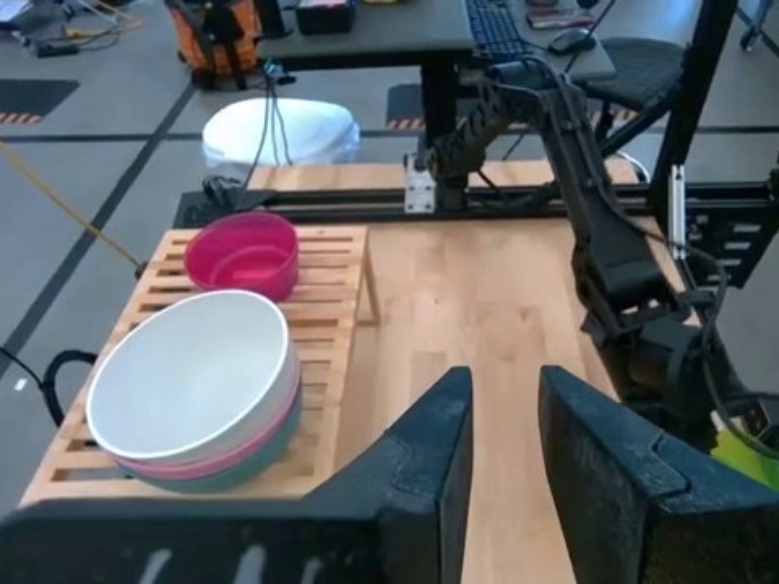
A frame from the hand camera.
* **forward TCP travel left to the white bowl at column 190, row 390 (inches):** 11
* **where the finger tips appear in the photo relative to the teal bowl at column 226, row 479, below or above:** above
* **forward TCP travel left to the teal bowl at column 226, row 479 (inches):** 8
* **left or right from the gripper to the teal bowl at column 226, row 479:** left
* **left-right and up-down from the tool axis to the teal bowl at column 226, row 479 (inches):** left: 7, down: 8
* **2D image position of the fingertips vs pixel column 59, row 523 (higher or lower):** higher
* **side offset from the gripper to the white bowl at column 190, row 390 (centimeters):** left: 24
